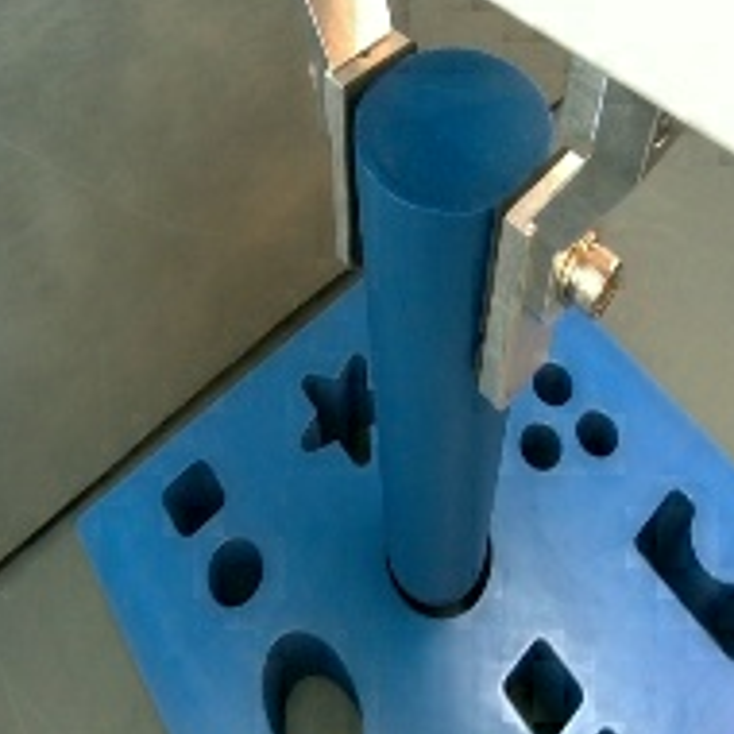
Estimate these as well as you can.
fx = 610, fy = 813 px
What's the depth of pixel <349, 44> in this frame in centimetres? -> ~13.3 cm
From this vantage point, how far off is pixel <44, 1> in centimetres? -> ~29.0 cm
Of pixel <102, 654> and pixel <399, 720>, which one is farther from the camera? -> pixel <102, 654>
Tell me the distance from the viewpoint to pixel <225, 523>. [centimetres] -> ~25.1 cm
Give me the depth of pixel <83, 349>. [centimetres] -> ~30.4 cm
